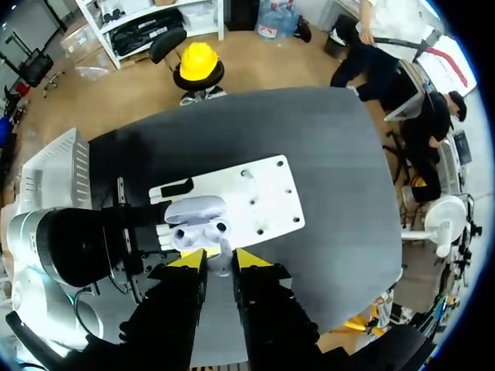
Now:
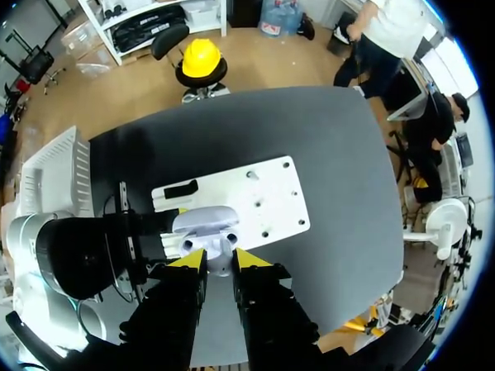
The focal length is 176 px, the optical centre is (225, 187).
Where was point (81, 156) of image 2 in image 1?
[80, 157]
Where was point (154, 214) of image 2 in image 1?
[149, 206]
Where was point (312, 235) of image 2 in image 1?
[308, 234]
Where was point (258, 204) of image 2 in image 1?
[252, 202]
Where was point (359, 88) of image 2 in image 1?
[353, 88]
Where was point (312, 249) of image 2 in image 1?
[308, 248]
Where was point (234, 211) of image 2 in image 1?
[224, 203]
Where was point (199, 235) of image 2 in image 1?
[190, 225]
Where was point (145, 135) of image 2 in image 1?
[143, 136]
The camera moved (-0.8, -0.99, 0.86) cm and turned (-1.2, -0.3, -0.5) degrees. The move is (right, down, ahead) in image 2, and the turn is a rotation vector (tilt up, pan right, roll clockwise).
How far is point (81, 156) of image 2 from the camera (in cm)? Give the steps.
Same point in image 1: (80, 157)
Lens distortion: too large to triangulate
Depth by eye ≈ 31.7 cm
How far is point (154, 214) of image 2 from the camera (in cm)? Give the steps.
Same point in image 1: (149, 206)
Lens distortion: too large to triangulate
Depth by eye ≈ 14.4 cm
